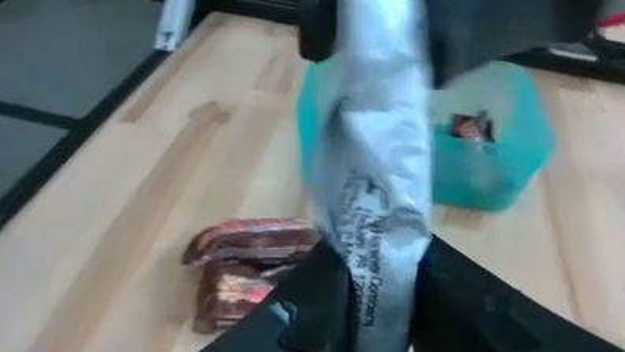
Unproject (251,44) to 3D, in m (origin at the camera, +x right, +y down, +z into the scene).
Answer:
(-0.066, -0.143, 0.566)

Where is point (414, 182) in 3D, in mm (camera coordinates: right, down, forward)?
(17, 1, 85)

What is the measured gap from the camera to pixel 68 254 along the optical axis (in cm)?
33.3

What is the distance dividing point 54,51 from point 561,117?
229.8cm

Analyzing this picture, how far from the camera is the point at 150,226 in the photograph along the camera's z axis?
1.167 feet

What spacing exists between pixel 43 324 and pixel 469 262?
0.282m

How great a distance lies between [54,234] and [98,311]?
0.243 ft

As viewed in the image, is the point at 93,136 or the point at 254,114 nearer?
the point at 93,136

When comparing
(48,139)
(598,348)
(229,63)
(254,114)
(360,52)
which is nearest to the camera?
(598,348)

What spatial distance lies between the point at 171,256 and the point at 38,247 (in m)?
0.084

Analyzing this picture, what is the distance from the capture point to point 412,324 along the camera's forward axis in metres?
0.094

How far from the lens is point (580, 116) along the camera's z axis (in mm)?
504

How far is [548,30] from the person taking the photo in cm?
12.4

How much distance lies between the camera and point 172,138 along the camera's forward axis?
430 millimetres

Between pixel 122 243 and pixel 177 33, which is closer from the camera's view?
pixel 122 243

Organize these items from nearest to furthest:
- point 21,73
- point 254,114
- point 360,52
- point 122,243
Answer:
point 360,52 < point 122,243 < point 254,114 < point 21,73

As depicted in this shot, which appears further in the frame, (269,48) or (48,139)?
(269,48)

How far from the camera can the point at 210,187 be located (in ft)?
1.279

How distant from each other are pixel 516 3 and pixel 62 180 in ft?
1.195

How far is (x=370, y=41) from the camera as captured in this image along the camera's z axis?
8.0cm

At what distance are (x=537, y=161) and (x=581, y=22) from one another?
9.77 inches

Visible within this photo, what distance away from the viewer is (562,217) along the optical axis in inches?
15.28

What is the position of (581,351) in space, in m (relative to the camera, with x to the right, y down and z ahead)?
(0.031, 0.020, 0.058)
